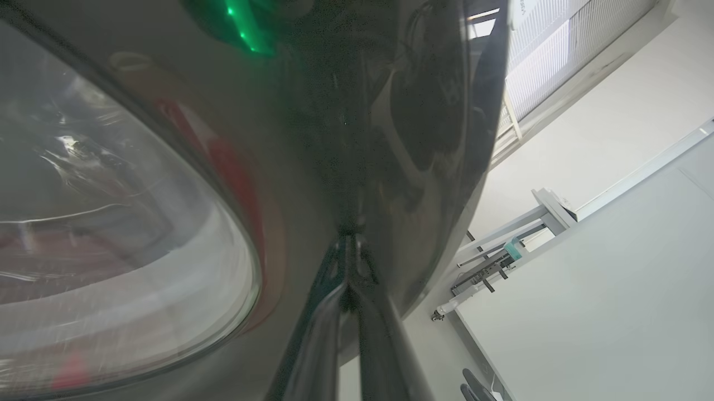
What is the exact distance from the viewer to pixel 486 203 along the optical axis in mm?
2410

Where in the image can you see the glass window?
(112, 223)

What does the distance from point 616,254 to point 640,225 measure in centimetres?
13.6

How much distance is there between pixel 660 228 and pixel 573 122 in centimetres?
144.8

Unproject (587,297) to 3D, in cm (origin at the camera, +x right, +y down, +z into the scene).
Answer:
(90.5, 33.3, 103.3)

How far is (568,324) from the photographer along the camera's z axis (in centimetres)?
105.6

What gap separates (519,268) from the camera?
121.4 centimetres

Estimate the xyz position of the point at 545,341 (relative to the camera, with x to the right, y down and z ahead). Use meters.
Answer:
(0.780, 0.534, 1.097)

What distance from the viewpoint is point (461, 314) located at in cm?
135.3

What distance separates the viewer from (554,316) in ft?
3.583

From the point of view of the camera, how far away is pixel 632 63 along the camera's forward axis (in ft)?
5.899

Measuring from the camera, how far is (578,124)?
1.999 metres

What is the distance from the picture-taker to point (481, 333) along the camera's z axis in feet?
4.174
